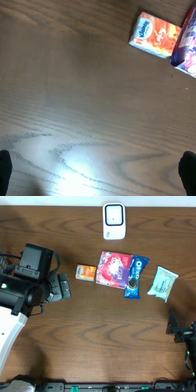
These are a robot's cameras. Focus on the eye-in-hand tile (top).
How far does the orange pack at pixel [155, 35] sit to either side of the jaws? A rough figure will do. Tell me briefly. That's 0.10 meters to the right.
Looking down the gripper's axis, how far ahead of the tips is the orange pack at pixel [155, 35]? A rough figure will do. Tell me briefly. 0.24 meters forward.
